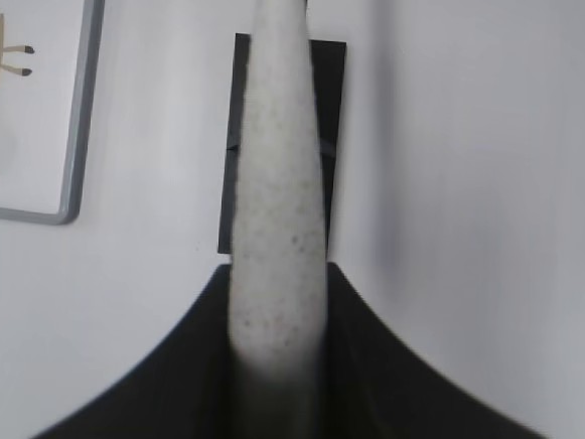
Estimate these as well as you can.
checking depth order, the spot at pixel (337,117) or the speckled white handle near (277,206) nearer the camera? Pretty sure it's the speckled white handle near (277,206).
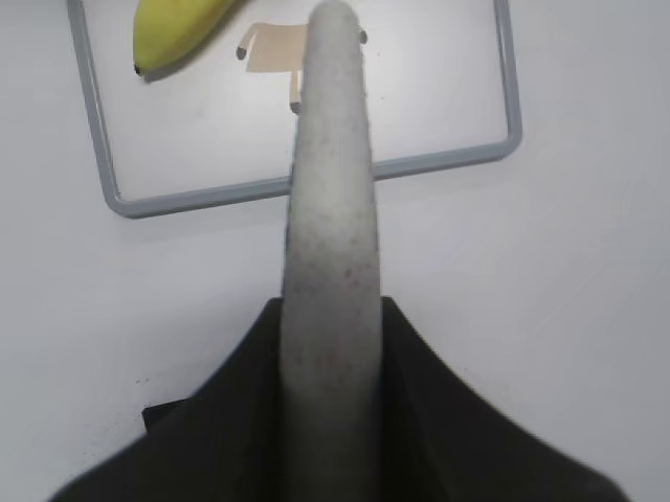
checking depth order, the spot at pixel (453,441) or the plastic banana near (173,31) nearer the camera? Pretty sure it's the spot at pixel (453,441).
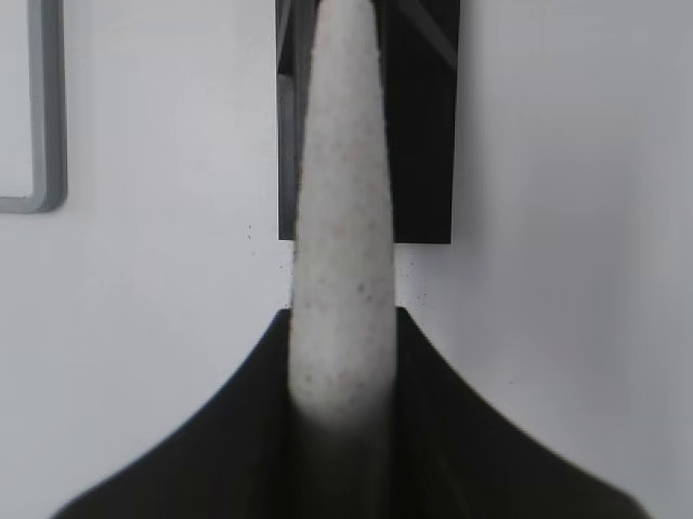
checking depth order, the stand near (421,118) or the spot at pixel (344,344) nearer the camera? Pretty sure it's the spot at pixel (344,344).
